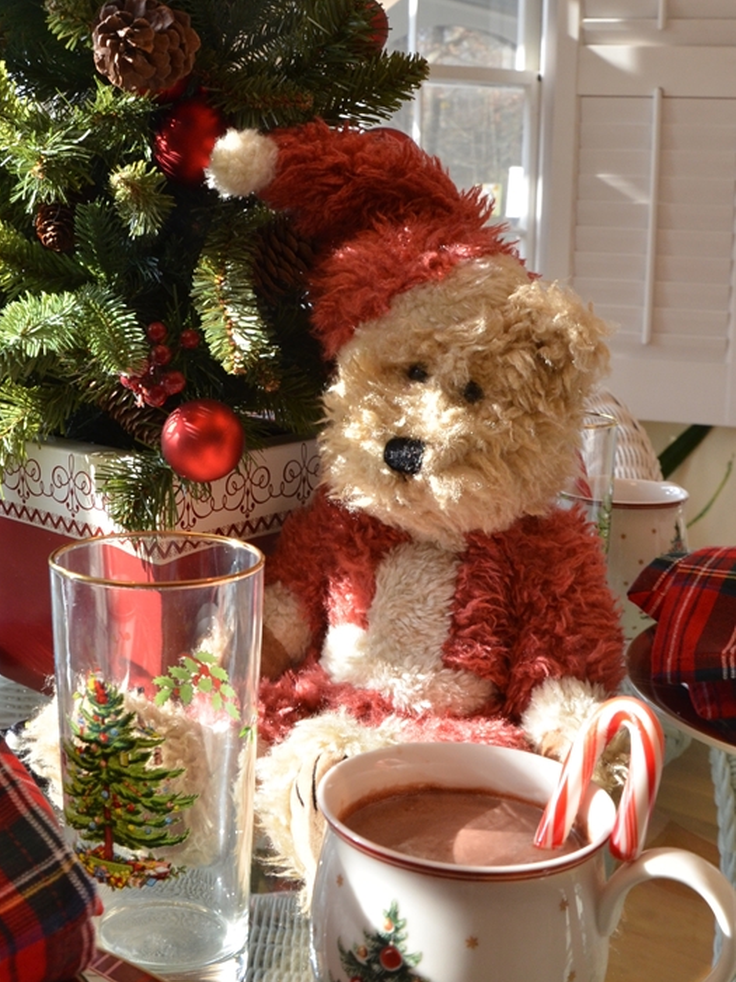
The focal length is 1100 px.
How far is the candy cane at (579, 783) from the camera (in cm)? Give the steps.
Edges: (650, 708), (612, 854)
Real span ≈ 4.5 cm
Apparent span = √((650 − 612)² + (854 − 708)²) = 151 px
Distance = focal length × real span / apparent span = 1100 × 4.5 / 151 = 32.8 cm
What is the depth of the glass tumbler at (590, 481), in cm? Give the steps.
Edges: (614, 418), (603, 550)
Real span ≈ 7.9 cm
Apparent span = √((614 − 603)² + (550 − 418)²) = 132 px
Distance = focal length × real span / apparent span = 1100 × 7.9 / 132 = 65.8 cm
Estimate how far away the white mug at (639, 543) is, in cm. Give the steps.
Edges: (646, 479), (632, 639)
Real span ≈ 10.9 cm
Apparent span = √((646 − 632)² + (639 − 479)²) = 161 px
Distance = focal length × real span / apparent span = 1100 × 10.9 / 161 = 74.5 cm
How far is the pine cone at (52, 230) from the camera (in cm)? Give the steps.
Edges: (54, 202), (54, 251)
Real span ≈ 2.9 cm
Apparent span = 251 − 202 = 49 px
Distance = focal length × real span / apparent span = 1100 × 2.9 / 49 = 65.1 cm
